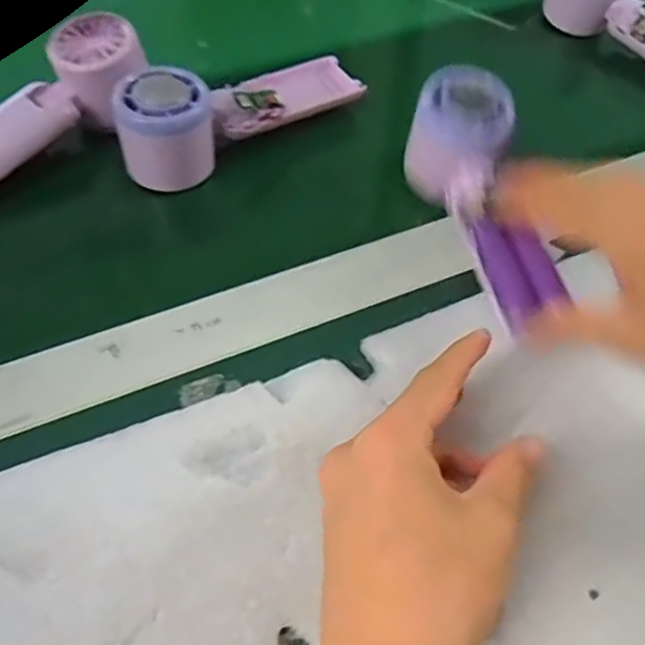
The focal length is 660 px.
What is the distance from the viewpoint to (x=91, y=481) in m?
0.292

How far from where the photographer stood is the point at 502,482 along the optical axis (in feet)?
0.801

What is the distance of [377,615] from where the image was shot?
204 millimetres

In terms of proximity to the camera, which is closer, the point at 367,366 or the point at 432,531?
the point at 432,531

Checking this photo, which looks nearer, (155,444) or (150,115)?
(155,444)

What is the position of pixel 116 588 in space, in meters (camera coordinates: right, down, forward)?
(-0.084, 0.108, 0.267)

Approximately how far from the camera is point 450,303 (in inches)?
13.77

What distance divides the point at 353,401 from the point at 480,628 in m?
0.131

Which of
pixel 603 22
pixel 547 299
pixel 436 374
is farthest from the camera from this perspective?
pixel 603 22

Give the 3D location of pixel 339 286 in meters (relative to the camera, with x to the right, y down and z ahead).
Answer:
(0.010, -0.020, 0.370)

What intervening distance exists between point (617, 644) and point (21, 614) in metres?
0.237

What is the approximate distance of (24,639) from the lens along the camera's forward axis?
0.253 meters

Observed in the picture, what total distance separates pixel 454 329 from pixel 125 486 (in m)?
0.175

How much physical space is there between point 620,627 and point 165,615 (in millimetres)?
184

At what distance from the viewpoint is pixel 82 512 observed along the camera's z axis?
283mm

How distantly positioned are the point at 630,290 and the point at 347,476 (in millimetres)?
152

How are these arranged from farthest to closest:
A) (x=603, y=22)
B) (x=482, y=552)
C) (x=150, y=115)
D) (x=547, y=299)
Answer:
(x=603, y=22) → (x=150, y=115) → (x=547, y=299) → (x=482, y=552)

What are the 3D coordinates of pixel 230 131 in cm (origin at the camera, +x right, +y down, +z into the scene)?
(-5.8, -12.0, 41.4)

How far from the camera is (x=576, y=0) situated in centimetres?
50.3

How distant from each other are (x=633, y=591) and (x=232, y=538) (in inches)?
6.72

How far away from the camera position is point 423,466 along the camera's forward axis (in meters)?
0.232

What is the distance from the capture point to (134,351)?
1.122ft

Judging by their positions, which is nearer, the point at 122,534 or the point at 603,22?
the point at 122,534
